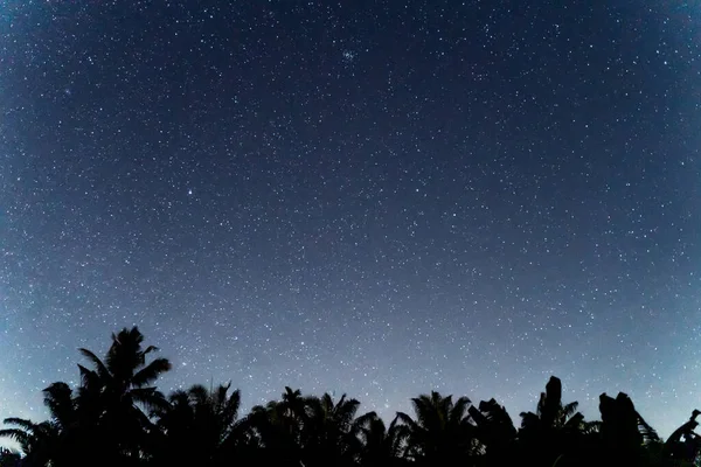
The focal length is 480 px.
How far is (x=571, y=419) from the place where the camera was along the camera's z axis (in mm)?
21578

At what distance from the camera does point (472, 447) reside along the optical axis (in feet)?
86.8

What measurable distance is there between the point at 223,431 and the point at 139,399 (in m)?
4.31

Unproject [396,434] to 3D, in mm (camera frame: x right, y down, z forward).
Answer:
(2603, 11370, 27359)

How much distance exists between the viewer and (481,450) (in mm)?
27266

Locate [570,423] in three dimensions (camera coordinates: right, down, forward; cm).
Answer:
(969, 835, 2133)

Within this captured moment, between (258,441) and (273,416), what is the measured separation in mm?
1626

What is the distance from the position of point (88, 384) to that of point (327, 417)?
1197cm

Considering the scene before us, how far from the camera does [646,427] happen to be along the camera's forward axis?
1201 cm

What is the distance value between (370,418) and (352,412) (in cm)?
117

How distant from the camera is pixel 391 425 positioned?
89.9 ft

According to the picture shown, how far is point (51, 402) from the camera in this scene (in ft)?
79.9

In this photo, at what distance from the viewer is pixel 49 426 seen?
28.1m

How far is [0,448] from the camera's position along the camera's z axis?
29.2 meters

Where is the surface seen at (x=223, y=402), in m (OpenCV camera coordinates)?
(-6.22, 8.29, 23.81)

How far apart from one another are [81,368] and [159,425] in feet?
14.8

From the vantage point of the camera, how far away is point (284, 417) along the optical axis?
26.1m

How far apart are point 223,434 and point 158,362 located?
4746mm
